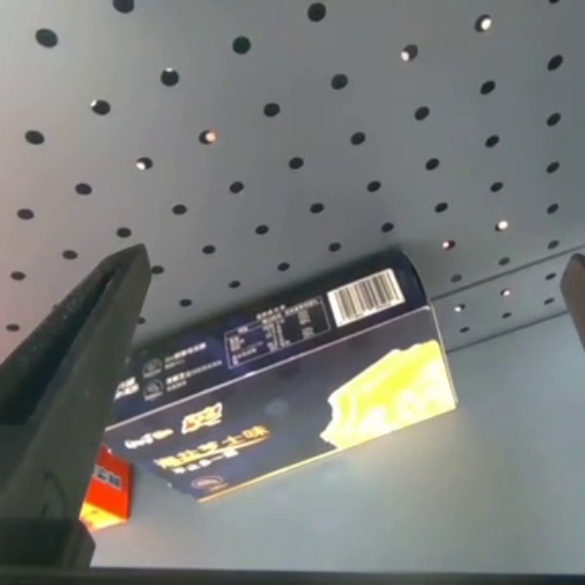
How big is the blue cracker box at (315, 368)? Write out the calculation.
True size: about 15.7 cm
Edge pixels: (109, 445), (436, 324)
Apparent size = sqrt((436 - 109)^2 + (445 - 324)^2) = 349 px
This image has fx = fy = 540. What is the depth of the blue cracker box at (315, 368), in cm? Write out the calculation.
Distance from the camera = focal length * true size / apparent size = 540 * 15.7 / 349 = 24.3 cm
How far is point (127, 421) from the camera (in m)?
0.23
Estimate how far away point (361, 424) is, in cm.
28.2
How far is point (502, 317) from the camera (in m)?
0.31
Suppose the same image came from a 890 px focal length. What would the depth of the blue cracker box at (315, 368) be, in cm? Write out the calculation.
Distance from the camera = focal length * true size / apparent size = 890 * 15.7 / 349 = 40.0 cm
